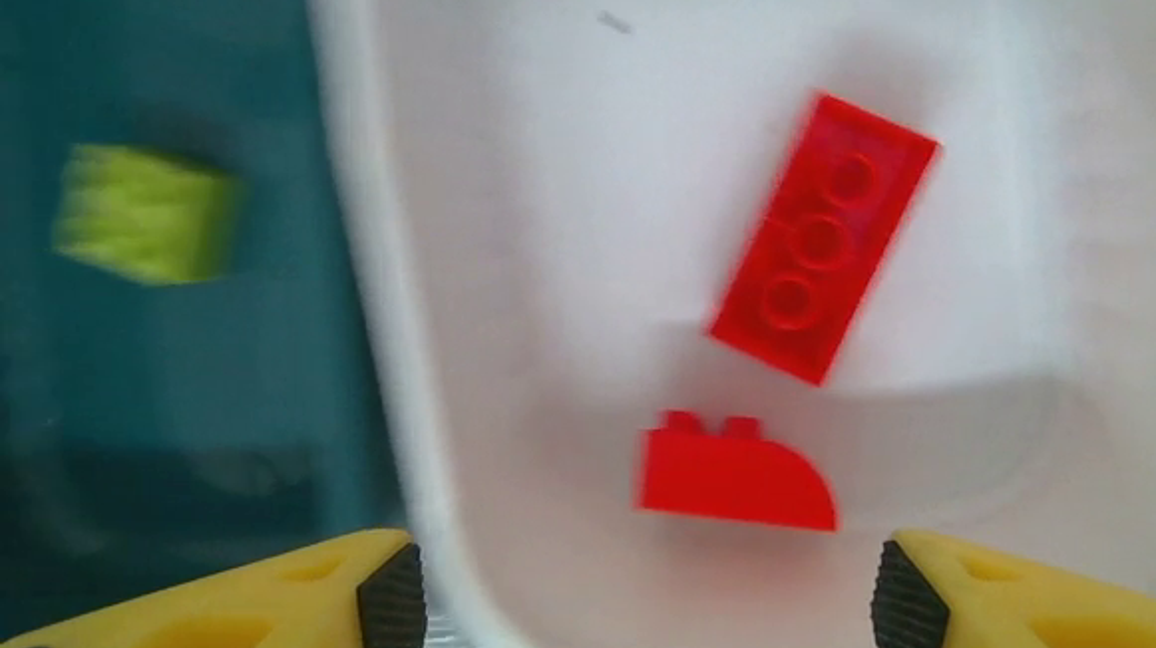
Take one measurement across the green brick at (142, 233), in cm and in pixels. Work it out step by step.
Actual size ~ 3.6 cm
Opposite edges: (134, 279), (156, 154)
Size in the image = sqrt((156 - 134)**2 + (279 - 154)**2) = 127 px
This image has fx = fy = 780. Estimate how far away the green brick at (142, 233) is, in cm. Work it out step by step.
Depth = focal length * actual size / size in the image = 780 * 3.6 / 127 = 22.1 cm
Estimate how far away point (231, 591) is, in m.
0.073
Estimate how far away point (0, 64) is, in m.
0.239
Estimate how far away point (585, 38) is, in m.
0.211
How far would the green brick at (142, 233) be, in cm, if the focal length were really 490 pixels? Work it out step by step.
Depth = focal length * actual size / size in the image = 490 * 3.6 / 127 = 13.9 cm
